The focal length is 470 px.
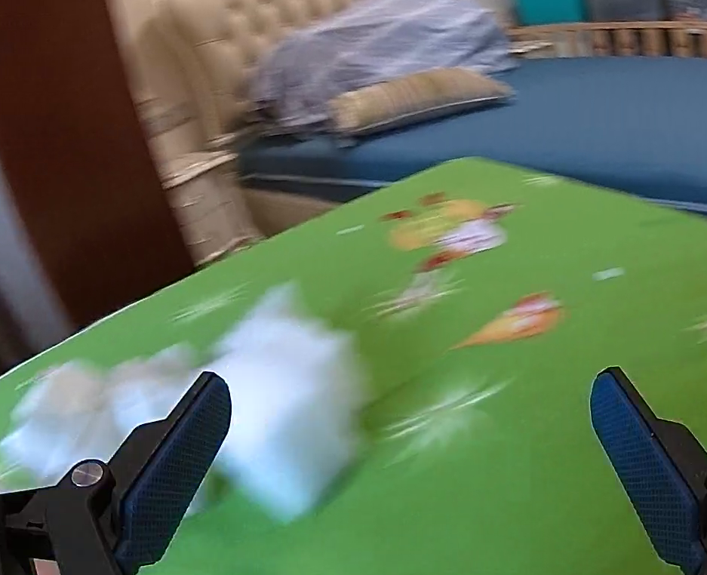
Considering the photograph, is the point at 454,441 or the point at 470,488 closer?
the point at 470,488

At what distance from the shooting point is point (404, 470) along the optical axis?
8.87 inches

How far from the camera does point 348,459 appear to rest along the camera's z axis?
0.776ft

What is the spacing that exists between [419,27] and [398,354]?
72.91 inches

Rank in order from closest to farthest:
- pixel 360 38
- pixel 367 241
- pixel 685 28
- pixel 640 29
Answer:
pixel 367 241
pixel 360 38
pixel 685 28
pixel 640 29

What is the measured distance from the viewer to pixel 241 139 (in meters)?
1.92

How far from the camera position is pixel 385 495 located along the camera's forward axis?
21.6cm

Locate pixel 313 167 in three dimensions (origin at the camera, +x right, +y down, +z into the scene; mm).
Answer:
(-137, -393, 1500)

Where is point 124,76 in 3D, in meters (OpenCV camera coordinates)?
(-0.390, -0.333, 0.646)

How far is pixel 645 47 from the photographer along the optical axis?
237.0cm

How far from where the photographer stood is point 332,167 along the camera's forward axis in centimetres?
142.4

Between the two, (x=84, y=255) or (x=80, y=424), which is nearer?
(x=80, y=424)

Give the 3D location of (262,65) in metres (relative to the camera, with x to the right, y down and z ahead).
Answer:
(-0.371, -0.845, 1.637)

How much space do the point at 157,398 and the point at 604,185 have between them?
86.3 cm

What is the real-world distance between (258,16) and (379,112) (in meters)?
0.99

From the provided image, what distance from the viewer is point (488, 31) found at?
1916mm

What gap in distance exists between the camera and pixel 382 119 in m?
1.33

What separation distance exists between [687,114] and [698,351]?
1058 millimetres

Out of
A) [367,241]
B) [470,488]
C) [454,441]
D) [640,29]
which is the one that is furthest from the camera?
[640,29]

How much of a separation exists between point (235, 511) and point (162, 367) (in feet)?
0.38

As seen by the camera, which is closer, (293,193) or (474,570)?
(474,570)

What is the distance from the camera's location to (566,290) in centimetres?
30.7

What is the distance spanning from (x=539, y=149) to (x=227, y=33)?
149.7 cm
